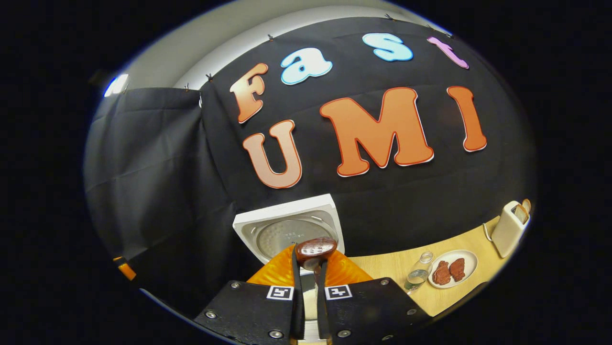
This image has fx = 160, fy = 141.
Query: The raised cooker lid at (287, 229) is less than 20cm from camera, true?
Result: no
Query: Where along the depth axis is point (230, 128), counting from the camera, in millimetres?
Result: 739mm.
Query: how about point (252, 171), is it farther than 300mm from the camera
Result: yes
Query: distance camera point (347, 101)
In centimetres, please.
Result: That's 46.2cm.
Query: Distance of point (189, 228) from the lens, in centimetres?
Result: Roughly 55.5cm from the viewpoint.
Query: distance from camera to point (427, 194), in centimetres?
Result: Depth: 43.0cm.
